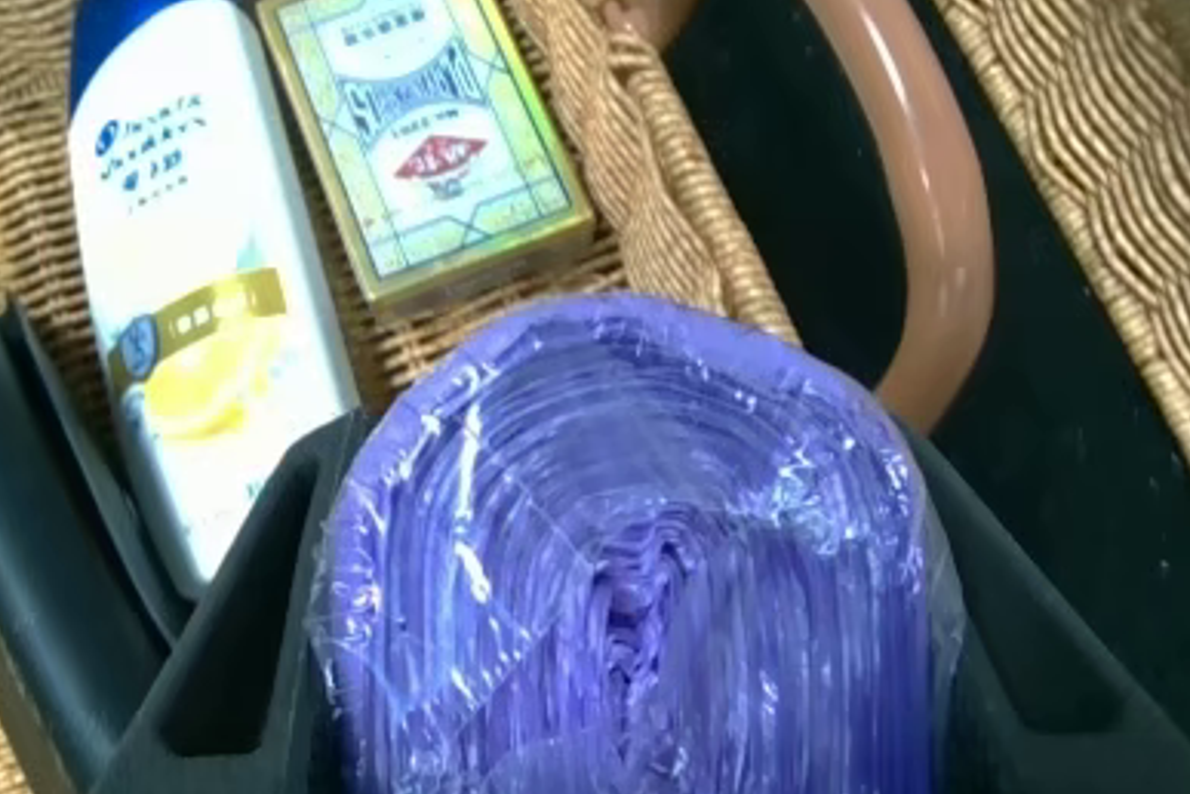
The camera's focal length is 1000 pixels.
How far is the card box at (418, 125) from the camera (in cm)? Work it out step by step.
True size ≈ 6.2 cm
Edge pixels: (319, 164), (531, 82)
Apparent size = √((531 - 319)² + (164 - 82)²) = 227 px
Distance from the camera = focal length × true size / apparent size = 1000 × 6.2 / 227 = 27.3 cm
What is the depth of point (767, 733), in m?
0.07
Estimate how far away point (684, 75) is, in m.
0.29
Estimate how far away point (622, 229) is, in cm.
25.9
